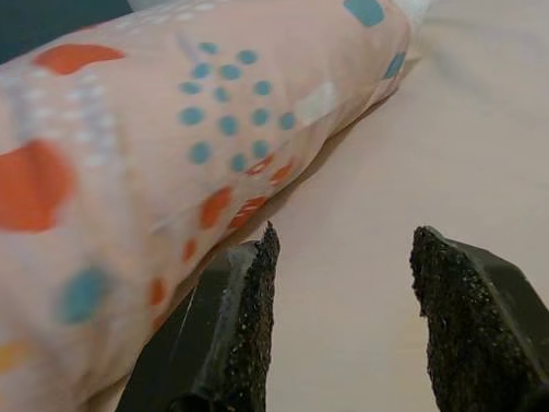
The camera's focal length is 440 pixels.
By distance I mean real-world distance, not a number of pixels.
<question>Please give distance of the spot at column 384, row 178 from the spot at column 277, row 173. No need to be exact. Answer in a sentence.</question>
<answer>Going straight from the spot at column 384, row 178 to the spot at column 277, row 173 covers 8 cm.</answer>
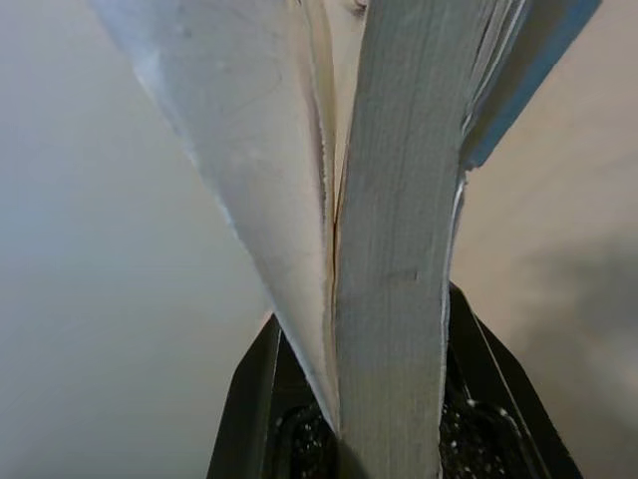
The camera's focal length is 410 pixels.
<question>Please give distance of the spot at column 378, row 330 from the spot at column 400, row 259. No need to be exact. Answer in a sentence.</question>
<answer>Going straight from the spot at column 378, row 330 to the spot at column 400, row 259 covers 1 cm.</answer>
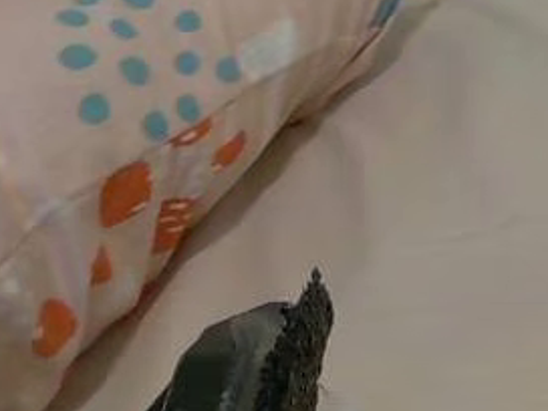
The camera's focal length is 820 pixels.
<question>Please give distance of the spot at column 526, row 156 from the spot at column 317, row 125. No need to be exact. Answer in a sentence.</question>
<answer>Going straight from the spot at column 526, row 156 to the spot at column 317, row 125 covers 15 cm.</answer>
